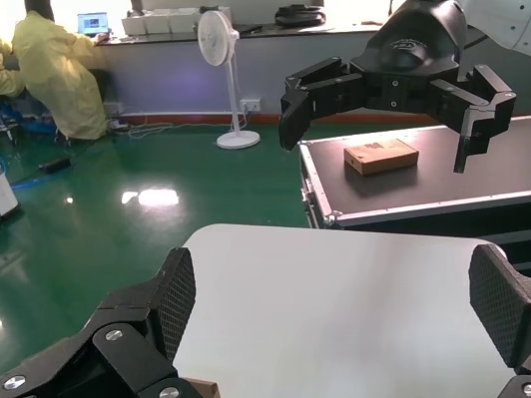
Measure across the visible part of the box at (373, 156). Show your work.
Real size ≈ 28.1 cm
Edges: (346, 162), (415, 149)
Size in pixels = sqrt((415 - 346)^2 + (162 - 149)^2) = 70 px
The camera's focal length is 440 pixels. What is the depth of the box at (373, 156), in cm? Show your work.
Distance = focal length * real size / size in pixels = 440 * 28.1 / 70 = 176.6 cm
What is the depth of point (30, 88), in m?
3.365
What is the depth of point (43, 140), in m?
3.732
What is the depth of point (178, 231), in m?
2.403
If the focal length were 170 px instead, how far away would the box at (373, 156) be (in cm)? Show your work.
Distance = focal length * real size / size in pixels = 170 * 28.1 / 70 = 68.2 cm
